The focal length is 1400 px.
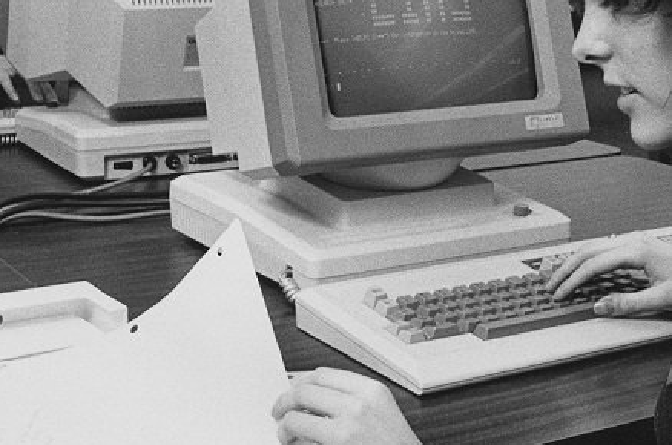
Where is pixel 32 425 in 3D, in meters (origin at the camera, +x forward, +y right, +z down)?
(1.12, -0.24, 0.16)

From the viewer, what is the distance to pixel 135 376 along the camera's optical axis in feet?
3.91

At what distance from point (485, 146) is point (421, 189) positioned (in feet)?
0.30

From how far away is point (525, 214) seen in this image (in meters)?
1.65

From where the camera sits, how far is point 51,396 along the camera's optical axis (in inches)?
46.2

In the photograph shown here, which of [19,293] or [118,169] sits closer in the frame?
[19,293]

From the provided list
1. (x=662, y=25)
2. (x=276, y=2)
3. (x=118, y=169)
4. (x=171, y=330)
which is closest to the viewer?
(x=662, y=25)

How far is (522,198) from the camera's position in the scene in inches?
66.7

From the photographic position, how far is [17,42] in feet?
7.59

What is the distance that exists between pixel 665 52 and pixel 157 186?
3.64ft

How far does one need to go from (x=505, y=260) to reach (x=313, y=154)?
0.24m

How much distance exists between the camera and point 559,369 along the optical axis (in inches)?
50.7

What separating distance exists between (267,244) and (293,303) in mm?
109

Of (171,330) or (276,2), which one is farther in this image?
(276,2)

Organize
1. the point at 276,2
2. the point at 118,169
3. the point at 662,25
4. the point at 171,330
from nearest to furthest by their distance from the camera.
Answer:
the point at 662,25, the point at 171,330, the point at 276,2, the point at 118,169

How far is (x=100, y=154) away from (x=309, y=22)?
0.65 metres

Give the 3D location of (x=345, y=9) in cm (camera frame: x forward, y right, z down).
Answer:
(154, 1, -24)

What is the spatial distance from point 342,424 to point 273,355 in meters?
0.19

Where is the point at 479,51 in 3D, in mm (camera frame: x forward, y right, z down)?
(1611, 167, -199)

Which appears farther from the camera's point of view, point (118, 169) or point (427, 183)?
point (118, 169)

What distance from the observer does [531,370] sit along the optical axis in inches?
50.1

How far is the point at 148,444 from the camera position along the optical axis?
1092 millimetres

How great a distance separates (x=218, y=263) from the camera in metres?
1.27
